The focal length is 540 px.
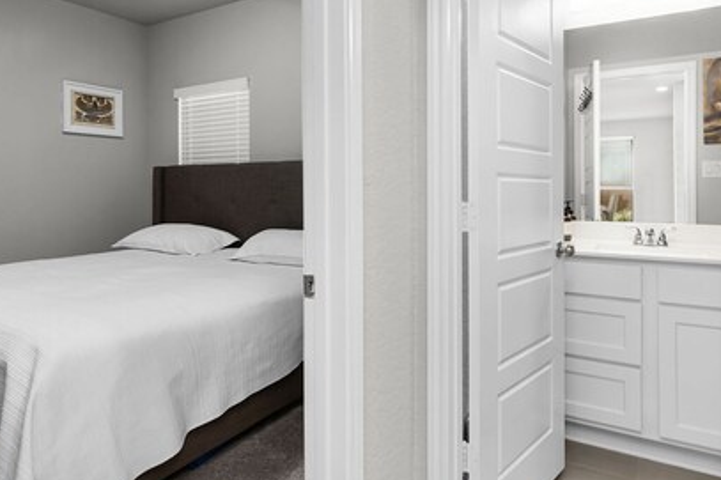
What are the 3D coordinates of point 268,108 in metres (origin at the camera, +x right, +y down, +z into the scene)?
(-0.72, -1.02, 4.08)

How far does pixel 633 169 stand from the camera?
9.14 ft

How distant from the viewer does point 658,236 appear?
2733 millimetres

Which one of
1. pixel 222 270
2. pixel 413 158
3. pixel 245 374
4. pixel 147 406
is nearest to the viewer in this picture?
pixel 413 158

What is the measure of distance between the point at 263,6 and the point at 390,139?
314 cm

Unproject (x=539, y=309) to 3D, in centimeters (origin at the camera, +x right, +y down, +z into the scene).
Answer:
(67, 25, 204)

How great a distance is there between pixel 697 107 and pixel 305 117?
225 centimetres

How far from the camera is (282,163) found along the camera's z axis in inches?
153

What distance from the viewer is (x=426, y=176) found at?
156cm

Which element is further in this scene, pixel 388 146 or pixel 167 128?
pixel 167 128

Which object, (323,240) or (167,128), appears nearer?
(323,240)

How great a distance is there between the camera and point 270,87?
4052 millimetres

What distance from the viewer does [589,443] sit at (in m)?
2.61

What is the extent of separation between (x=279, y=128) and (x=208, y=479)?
8.36 ft

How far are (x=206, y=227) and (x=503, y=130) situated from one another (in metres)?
2.91

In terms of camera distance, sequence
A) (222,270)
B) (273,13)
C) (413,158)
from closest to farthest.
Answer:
(413,158)
(222,270)
(273,13)

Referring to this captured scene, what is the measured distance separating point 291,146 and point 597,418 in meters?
2.68

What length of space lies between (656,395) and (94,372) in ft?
7.35

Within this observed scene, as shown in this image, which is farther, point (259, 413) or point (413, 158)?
point (259, 413)

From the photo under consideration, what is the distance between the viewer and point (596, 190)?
9.44ft

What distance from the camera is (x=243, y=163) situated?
4.14 m

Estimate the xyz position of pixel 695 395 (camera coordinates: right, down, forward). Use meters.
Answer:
(1.39, 0.64, 2.29)

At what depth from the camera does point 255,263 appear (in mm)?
3421
